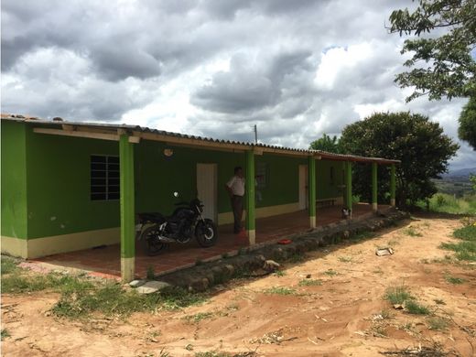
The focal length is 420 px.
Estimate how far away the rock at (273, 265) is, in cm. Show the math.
Endpoints: (263, 264), (281, 266)
Actual span ≈ 34.5 cm
Span in the image = √((281 - 263)² + (266 - 264)²) = 18 px
Depth = focal length × actual span / span in the image = 420 × 34.5 / 18 = 805.0 cm
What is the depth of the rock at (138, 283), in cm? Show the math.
Endpoints: (128, 284), (145, 281)
Actual span ≈ 25.4 cm
Span in the image = √((145 - 128)² + (284 - 281)²) = 17 px
Depth = focal length × actual span / span in the image = 420 × 25.4 / 17 = 627.5 cm
